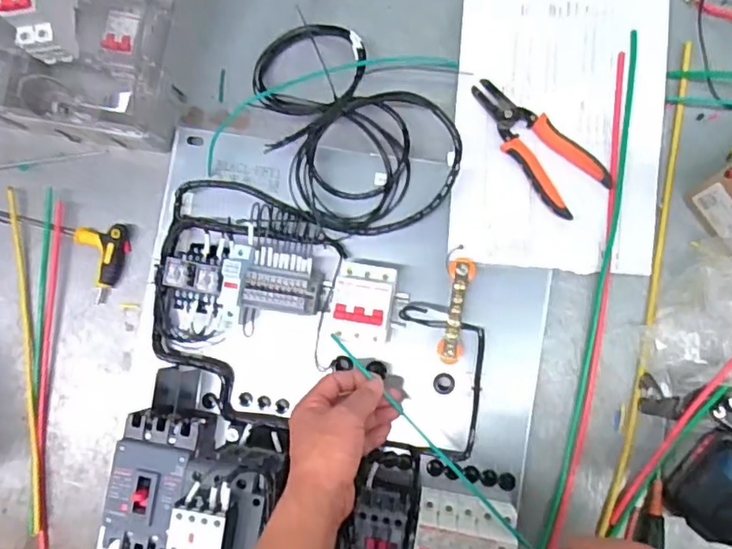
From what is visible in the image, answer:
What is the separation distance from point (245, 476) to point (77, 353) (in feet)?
0.910

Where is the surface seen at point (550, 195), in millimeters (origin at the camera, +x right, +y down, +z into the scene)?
(187, -80, 608)

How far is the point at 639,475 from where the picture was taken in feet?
1.958

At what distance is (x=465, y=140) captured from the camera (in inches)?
24.99

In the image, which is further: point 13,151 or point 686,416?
point 13,151

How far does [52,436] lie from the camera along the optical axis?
66.4 centimetres

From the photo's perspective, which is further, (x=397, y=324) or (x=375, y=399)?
(x=397, y=324)

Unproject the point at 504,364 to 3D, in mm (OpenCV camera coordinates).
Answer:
(143, 92, 621)

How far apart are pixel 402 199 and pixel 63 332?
0.407 metres

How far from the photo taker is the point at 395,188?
0.639m

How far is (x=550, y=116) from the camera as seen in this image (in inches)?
25.06

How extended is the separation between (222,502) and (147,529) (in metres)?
0.131

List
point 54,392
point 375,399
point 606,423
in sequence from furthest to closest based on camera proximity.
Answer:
point 54,392, point 606,423, point 375,399

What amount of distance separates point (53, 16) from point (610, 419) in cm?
66.7

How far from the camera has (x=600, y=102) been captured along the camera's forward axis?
2.051ft

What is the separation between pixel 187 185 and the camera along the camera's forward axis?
65.3 cm

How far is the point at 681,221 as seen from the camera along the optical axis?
61.6cm

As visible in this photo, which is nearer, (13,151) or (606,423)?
(606,423)

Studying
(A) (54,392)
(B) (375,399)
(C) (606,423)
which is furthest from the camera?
(A) (54,392)

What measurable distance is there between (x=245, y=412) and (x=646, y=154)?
491 mm

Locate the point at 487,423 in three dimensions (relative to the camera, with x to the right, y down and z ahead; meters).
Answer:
(0.124, 0.153, 0.615)

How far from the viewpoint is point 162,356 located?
634mm

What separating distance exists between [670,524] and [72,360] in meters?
0.645
